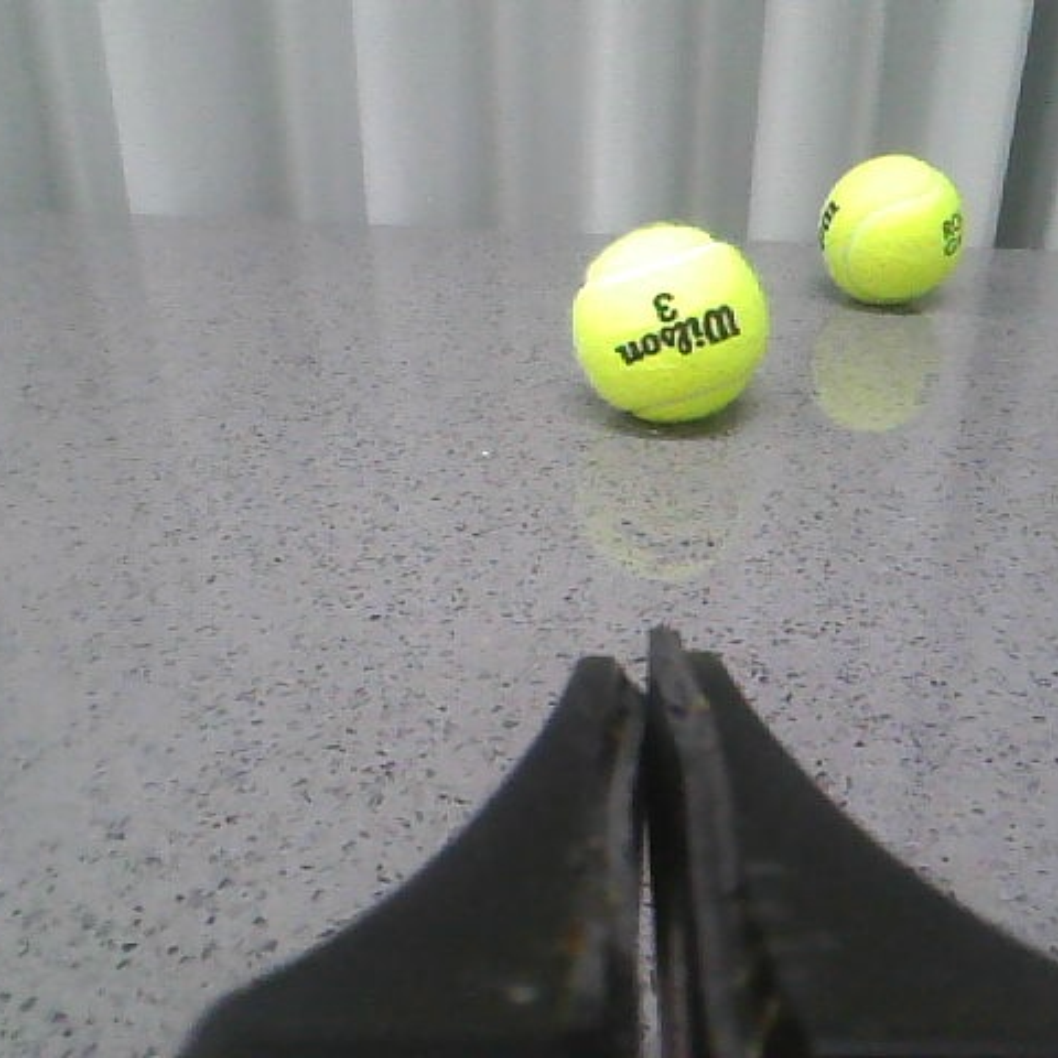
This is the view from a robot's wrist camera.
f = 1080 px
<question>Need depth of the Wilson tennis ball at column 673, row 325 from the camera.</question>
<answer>It's 34.6 cm away.</answer>
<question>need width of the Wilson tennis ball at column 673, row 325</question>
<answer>Maybe 6.5 cm.</answer>
